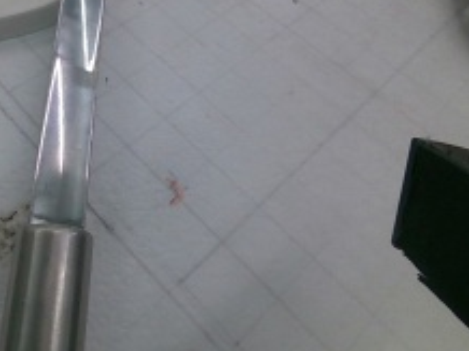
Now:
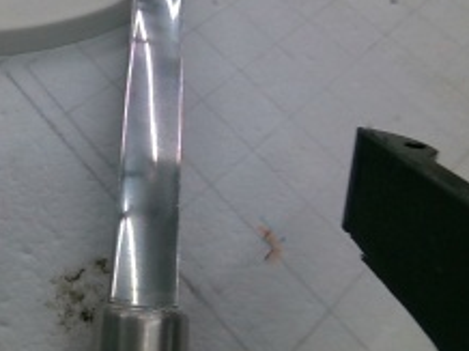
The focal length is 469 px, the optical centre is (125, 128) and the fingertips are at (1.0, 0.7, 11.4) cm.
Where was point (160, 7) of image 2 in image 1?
[79, 19]
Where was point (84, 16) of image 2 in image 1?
[27, 12]
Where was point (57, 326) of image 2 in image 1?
out of view
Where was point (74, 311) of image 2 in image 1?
[6, 244]
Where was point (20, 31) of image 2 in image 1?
out of view
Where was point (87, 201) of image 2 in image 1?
[22, 160]
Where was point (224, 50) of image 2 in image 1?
[146, 41]
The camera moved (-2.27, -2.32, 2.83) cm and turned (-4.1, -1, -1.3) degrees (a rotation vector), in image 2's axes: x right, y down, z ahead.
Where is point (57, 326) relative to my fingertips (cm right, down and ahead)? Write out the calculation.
Same point in image 1: out of view, so can't triangulate
Depth by eye ≈ 12.3 cm
Right of the camera = (x - centre x) · depth / focal length = (57 - 125) · 12.3 / 469 = -1.8 cm
Down from the camera = (y - centre y) · depth / focal length = (326 - 128) · 12.3 / 469 = 5.2 cm
Offset = (right, down, depth) - fingertips = (-1.8, 5.2, 12.3) - (1.0, 0.7, 11.4) = (-2.8, 4.5, 0.9) cm
Would the fingertips close on that exact spot? no
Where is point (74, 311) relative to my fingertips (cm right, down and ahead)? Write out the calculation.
Same point in image 1: (6, 244)
Lens distortion: small
Without the rotation = (6, 244) rotated by (4.1, 1, 1.3) degrees = (14, 206)
Shift in y = 206 - 311 = -105 px
Pixels from centre = 206 - 128 = 78 px
Depth = (focal length · move down - pixels from centre · move ahead) / shift = (469 · (-2.32) - 78 · 2.83) / (-105) = (-1088.08 - 220.74) / (-105) = -1308.82 / (-105) = 12.5 cm
Right of the camera = (x - centre x) · depth / focal length = (74 - 125) · 12.5 / 469 = -1.4 cm
Down from the camera = (y - centre y) · depth / focal length = (311 - 128) · 12.5 / 469 = 4.9 cm
Offset = (right, down, depth) - fingertips = (-1.4, 4.9, 12.5) - (1.0, 0.7, 11.4) = (-2.4, 4.2, 1.1) cm
Would the fingertips close on that exact spot? no
